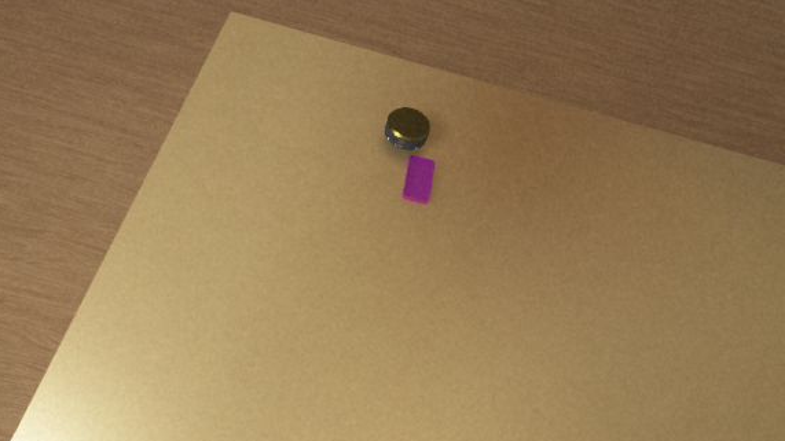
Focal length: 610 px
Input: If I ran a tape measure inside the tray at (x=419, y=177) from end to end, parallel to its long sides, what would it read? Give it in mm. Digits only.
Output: 96
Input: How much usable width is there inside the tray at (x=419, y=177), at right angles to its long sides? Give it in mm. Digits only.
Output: 46
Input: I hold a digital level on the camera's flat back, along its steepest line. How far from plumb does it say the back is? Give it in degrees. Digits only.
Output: 54
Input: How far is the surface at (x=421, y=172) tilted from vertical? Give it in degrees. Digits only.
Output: 90
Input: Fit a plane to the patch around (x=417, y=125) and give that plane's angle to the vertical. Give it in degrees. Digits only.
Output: 90
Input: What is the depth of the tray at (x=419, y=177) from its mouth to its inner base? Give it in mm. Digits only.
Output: 8
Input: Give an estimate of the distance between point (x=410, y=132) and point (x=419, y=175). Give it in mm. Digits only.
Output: 83
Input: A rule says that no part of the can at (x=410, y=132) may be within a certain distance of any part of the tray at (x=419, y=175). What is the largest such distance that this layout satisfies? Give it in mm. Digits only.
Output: 16
